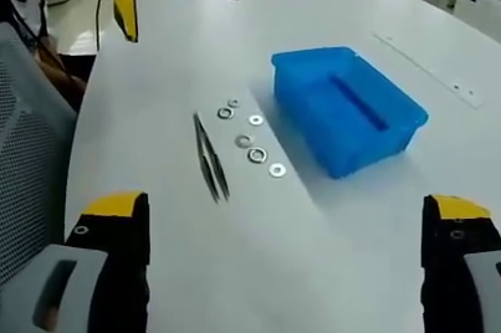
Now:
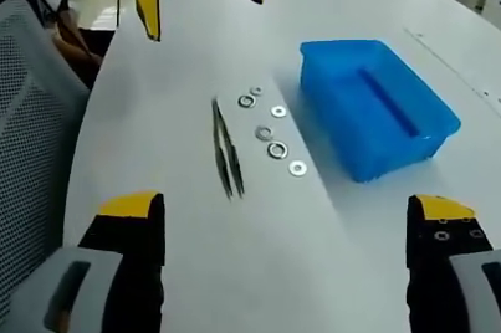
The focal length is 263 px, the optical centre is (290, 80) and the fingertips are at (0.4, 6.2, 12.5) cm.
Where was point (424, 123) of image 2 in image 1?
[394, 120]
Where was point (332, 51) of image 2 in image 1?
[303, 60]
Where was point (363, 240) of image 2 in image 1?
[345, 234]
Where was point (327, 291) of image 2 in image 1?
[316, 283]
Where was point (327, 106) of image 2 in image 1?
[301, 111]
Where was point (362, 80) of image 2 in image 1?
[334, 85]
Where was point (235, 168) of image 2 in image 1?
[220, 174]
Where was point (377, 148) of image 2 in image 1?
[350, 146]
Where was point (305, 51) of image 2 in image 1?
[276, 62]
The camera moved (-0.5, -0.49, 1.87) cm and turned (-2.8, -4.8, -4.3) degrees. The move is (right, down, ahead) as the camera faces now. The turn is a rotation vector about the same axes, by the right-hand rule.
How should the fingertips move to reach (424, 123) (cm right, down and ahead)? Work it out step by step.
Same point in image 1: (394, 120)
Lens distortion: too large to triangulate
Depth ~ 26.7 cm
Right of the camera ~ 15.2 cm
Down from the camera ~ 4.9 cm
Offset = (right, down, depth) - fingertips = (15.2, 4.9, 26.7) - (0.4, 6.2, 12.5) = (14.8, -1.3, 14.2) cm
Is that point where the fingertips would close? no
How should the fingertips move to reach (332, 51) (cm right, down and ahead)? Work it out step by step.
Same point in image 1: (303, 60)
Lens distortion: small
Corrected for the turn = (303, 60) rotated by (2.8, 4.8, 4.3) degrees = (327, 49)
Parallax in x = 327 - 332 = -5 px, too small to triangulate
Depth ~ 32.2 cm
Right of the camera ~ 5.3 cm
Down from the camera ~ -3.5 cm
Offset = (right, down, depth) - fingertips = (5.3, -3.5, 32.2) - (0.4, 6.2, 12.5) = (4.9, -9.7, 19.7) cm
Is that point where the fingertips would close? no
